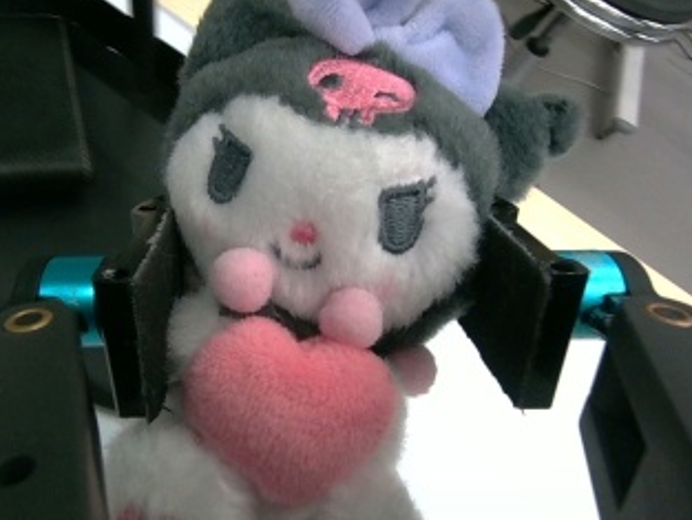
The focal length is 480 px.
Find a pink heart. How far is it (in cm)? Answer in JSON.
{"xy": [292, 403], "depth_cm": 7.6}
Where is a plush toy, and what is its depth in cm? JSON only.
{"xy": [350, 142], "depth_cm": 8.2}
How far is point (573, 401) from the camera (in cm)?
24.6
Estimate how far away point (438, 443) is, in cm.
22.0
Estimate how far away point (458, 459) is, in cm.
21.9
